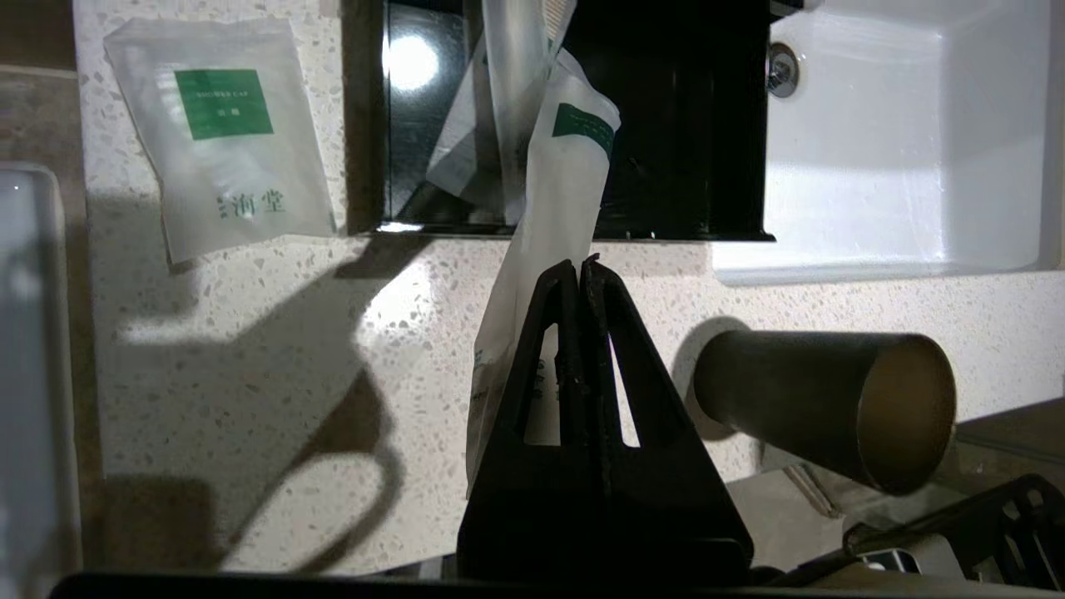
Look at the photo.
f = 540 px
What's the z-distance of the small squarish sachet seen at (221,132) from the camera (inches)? 8.4 in, roughly.
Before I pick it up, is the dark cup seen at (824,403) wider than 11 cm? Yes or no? No
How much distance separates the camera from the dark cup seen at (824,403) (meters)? Close to 0.257 m.
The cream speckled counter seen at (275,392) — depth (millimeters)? I'd say 241 mm.
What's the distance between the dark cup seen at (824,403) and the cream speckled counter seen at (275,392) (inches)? I'd say 10.0 in.
